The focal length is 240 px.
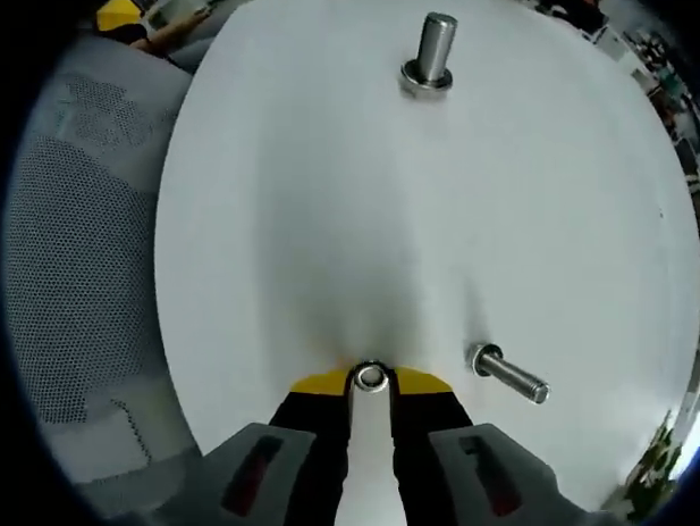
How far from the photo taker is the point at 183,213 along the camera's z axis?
142 mm

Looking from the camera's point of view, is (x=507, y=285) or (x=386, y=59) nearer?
(x=507, y=285)

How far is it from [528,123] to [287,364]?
249 mm

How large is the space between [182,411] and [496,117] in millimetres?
336

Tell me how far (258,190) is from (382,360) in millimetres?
125

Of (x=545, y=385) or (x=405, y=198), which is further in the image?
(x=405, y=198)

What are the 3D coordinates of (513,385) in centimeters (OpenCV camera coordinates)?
(6.5, 5.0, 7.1)

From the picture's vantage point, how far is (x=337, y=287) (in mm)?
129

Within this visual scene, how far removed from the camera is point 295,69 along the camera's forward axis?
5.86 inches

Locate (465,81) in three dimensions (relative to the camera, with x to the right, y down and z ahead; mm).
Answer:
(92, -149, 137)

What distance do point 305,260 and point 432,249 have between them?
0.231 ft

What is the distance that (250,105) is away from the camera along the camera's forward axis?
148mm

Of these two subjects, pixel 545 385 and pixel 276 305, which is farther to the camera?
pixel 276 305

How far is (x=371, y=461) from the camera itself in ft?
0.383

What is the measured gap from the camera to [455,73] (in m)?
0.138

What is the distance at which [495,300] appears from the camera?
0.396 ft

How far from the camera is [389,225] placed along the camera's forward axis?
13.0 cm

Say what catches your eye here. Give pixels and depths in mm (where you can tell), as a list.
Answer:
- stud (433, 49)
- small metal washer (371, 377): 120 mm
- grey mesh chair (85, 276)
- table (278, 197): 136 mm
